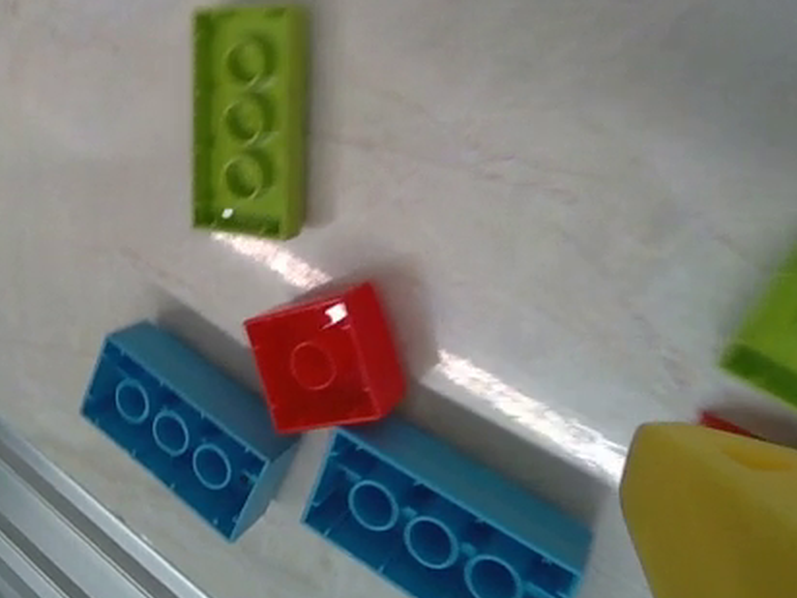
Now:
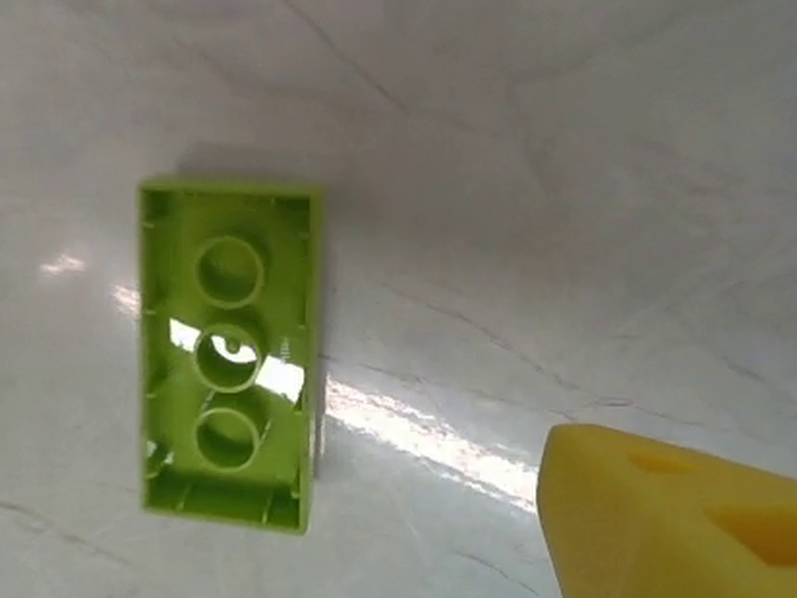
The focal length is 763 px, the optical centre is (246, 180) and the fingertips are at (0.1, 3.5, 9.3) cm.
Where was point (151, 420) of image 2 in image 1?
[201, 172]
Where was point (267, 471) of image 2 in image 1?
[264, 210]
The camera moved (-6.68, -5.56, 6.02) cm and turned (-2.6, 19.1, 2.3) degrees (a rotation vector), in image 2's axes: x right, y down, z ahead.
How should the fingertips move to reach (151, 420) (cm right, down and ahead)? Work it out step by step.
In image 1: (201, 172)
Lens distortion: small
Corrected for the turn = (201, 172) rotated by (2.6, -19.1, -2.3) degrees = (-71, 142)
Parallax in y = 142 - 420 = -278 px
Pixels from centre = 142 - 180 = -38 px
Depth = (focal length * move down - pixels from centre * move ahead) / parallax = (763 * (-5.56) - (-38) * 6.02) / (-278) = (-4242.28 - (-228.76)) / (-278) = -4013.52 / (-278) = 14.4 cm
Right of the camera = (x - centre x) * depth / focal length = (151 - 246) * 14.4 / 763 = -1.8 cm
Down from the camera = (y - centre y) * depth / focal length = (420 - 180) * 14.4 / 763 = 4.5 cm
Offset = (right, down, depth) - fingertips = (-1.8, 4.5, 14.4) - (0.1, 3.5, 9.3) = (-1.9, 1.0, 5.1) cm
Between the fingers? no
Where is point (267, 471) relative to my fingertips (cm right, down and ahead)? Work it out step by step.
In image 1: (264, 210)
Lens distortion: small
Corrected for the turn = (264, 210) rotated by (2.6, -19.1, -2.3) degrees = (2, 180)
Parallax in y = 180 - 471 = -291 px
Pixels from centre = 180 - 180 = 0 px
Depth = (focal length * move down - pixels from centre * move ahead) / parallax = (763 * (-5.56) - 0 * 6.02) / (-291) = (-4242.28 - 0) / (-291) = -4242.28 / (-291) = 14.6 cm
Right of the camera = (x - centre x) * depth / focal length = (267 - 246) * 14.6 / 763 = 0.4 cm
Down from the camera = (y - centre y) * depth / focal length = (471 - 180) * 14.6 / 763 = 5.6 cm
Offset = (right, down, depth) - fingertips = (0.4, 5.6, 14.6) - (0.1, 3.5, 9.3) = (0.3, 2.1, 5.3) cm
Between the fingers? no
